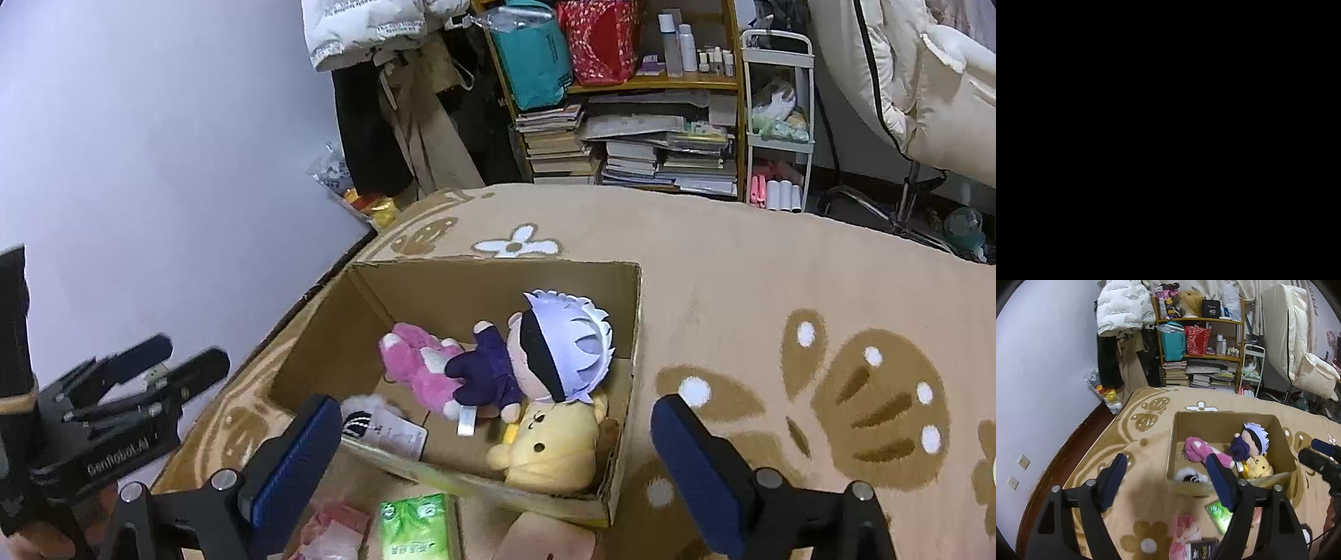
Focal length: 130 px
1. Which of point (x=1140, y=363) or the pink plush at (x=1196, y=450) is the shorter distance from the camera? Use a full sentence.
Of point (x=1140, y=363) and the pink plush at (x=1196, y=450), nearest the camera position is the pink plush at (x=1196, y=450).
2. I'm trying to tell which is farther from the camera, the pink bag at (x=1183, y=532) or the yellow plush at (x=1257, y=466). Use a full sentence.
Between the pink bag at (x=1183, y=532) and the yellow plush at (x=1257, y=466), the greater distance from the camera belongs to the yellow plush.
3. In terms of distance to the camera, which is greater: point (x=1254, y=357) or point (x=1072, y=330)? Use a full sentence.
Between point (x=1254, y=357) and point (x=1072, y=330), the greater distance from the camera belongs to point (x=1254, y=357).
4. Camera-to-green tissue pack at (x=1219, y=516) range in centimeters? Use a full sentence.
The photo places the green tissue pack at (x=1219, y=516) at a depth of 18.6 cm.
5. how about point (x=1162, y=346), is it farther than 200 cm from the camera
no
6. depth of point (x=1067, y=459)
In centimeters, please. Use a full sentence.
Point (x=1067, y=459) appears at a camera distance of 86.7 cm.
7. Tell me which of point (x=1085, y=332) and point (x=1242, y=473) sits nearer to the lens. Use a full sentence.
Between point (x=1242, y=473) and point (x=1085, y=332), the nearer to the camera turns out to be point (x=1242, y=473).
